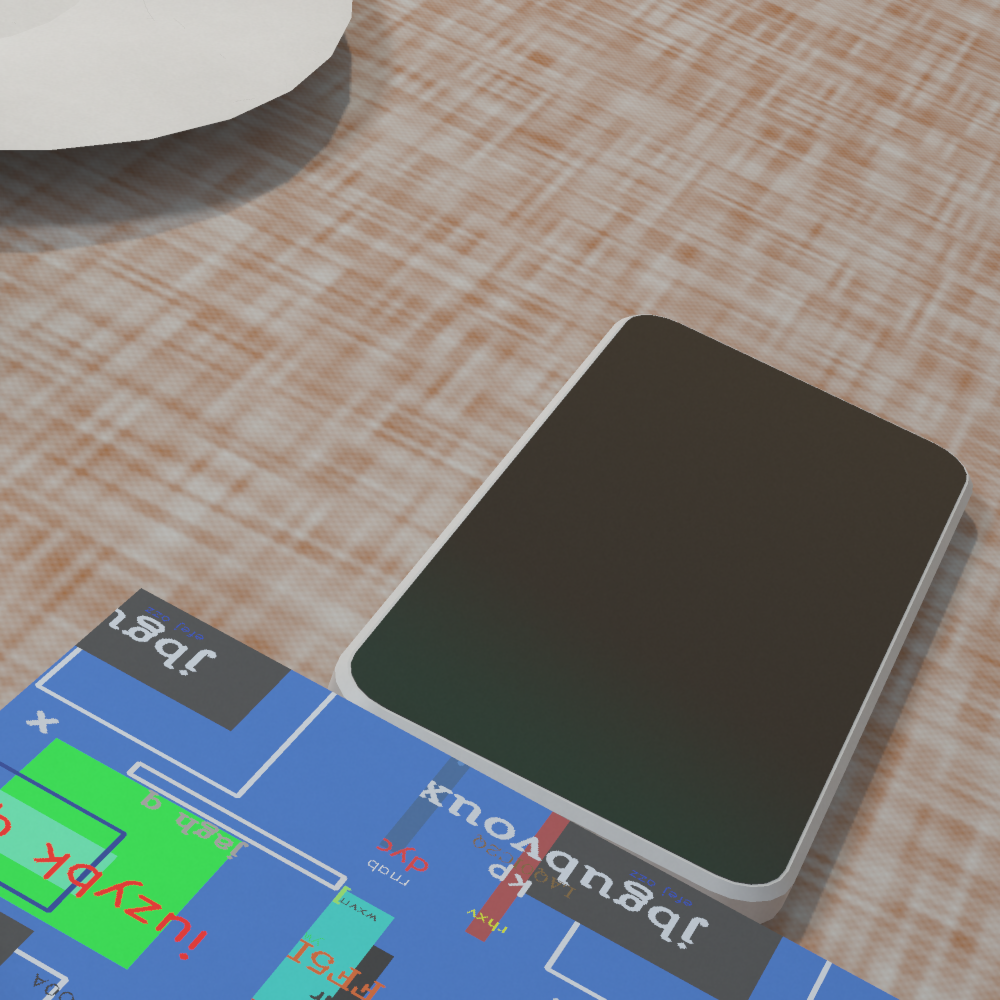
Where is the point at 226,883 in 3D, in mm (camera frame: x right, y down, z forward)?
(-32, 45, 313)

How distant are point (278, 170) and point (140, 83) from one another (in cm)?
3.4

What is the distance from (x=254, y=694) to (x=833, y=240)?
28.2cm

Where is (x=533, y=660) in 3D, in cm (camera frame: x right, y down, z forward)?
(0.5, 2.5, 41.2)

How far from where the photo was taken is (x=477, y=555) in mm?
430

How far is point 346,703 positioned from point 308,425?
121 mm

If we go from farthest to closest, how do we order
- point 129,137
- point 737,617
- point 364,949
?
1. point 129,137
2. point 737,617
3. point 364,949

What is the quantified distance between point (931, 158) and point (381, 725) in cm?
34.3

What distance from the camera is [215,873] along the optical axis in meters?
0.314

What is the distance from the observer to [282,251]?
0.510 meters

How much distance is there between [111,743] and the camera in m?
0.327

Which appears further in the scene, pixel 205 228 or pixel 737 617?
pixel 205 228

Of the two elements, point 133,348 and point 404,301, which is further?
point 404,301

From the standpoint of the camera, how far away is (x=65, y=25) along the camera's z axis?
0.548 meters

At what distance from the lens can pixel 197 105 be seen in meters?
0.517

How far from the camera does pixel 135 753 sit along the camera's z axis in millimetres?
327

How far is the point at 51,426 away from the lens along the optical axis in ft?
1.435

